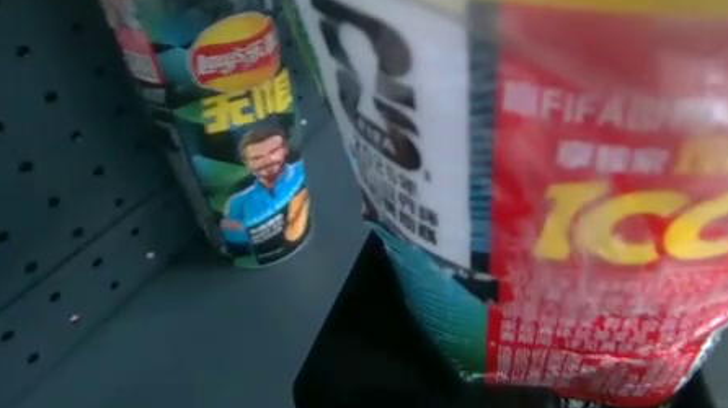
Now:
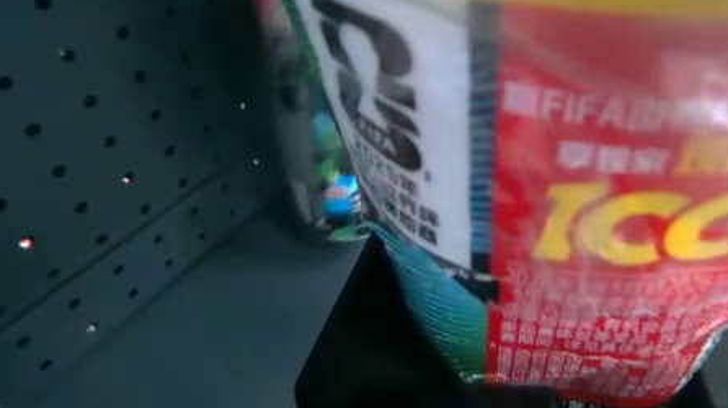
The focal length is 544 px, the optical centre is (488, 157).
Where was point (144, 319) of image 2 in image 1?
[91, 344]
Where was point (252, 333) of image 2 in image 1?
[205, 351]
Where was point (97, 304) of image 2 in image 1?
[33, 334]
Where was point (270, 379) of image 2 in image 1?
[223, 397]
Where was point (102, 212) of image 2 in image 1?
[25, 240]
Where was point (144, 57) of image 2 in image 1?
[54, 76]
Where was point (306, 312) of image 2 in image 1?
[261, 325]
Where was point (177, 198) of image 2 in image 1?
[113, 218]
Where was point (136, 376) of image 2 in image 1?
[82, 405]
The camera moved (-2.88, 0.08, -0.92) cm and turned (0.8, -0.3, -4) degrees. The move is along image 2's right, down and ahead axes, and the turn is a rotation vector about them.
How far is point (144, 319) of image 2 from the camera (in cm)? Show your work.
Match in image 1: (91, 344)
Lens distortion: small
Corrected for the turn = (91, 344) rotated by (-0.8, 0.3, 4) degrees = (81, 324)
Disparity in x = 81 − 144 = -63 px
Pixels from centre = 81 − 488 = -407 px
Depth = (focal length × move right − pixels from centre × move ahead) / disparity = (544 × (-2.88) − (-407) × (-0.92)) / (-63) = (-1566.72 − 374.44) / (-63) = -1941.16 / (-63) = 30.8 cm
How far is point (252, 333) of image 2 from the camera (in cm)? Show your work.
Match in image 1: (205, 351)
Lens distortion: small
Corrected for the turn = (205, 351) rotated by (-0.8, 0.3, 4) degrees = (194, 339)
Disparity in x = 194 − 252 = -58 px
Pixels from centre = 194 − 488 = -294 px
Depth = (focal length × move right − pixels from centre × move ahead) / disparity = (544 × (-2.88) − (-294) × (-0.92)) / (-58) = (-1566.72 − 270.48) / (-58) = -1837.2 / (-58) = 31.7 cm
